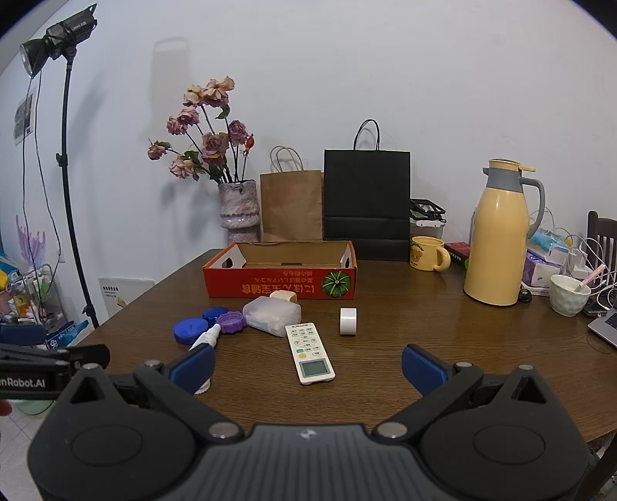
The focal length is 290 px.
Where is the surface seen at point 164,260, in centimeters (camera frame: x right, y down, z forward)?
(-61.8, -7.5, 110.6)

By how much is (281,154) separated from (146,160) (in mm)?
576

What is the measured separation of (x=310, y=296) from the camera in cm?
59.5

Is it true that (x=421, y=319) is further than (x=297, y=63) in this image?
No

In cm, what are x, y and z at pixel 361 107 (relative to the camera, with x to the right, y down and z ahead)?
(16.3, -54.3, 78.3)

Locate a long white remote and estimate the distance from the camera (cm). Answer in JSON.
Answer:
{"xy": [309, 353], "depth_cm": 39.7}

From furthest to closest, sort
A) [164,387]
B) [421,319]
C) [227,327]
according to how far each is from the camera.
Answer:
[421,319] > [227,327] > [164,387]

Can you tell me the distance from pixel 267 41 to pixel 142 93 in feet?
1.819

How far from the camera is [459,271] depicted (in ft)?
2.402

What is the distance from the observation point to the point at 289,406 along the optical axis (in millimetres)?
323

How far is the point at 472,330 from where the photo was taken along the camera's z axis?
451mm

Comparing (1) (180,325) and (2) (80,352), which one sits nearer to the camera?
(2) (80,352)

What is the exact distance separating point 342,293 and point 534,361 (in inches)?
15.72

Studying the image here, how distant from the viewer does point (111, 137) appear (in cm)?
93.1

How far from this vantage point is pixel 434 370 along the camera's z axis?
3.83 inches

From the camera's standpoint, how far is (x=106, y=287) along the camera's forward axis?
48.12 inches

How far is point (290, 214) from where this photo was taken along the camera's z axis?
88.2 cm

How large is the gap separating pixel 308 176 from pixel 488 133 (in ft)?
2.088

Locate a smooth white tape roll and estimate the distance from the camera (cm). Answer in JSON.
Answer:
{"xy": [348, 320], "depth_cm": 44.5}
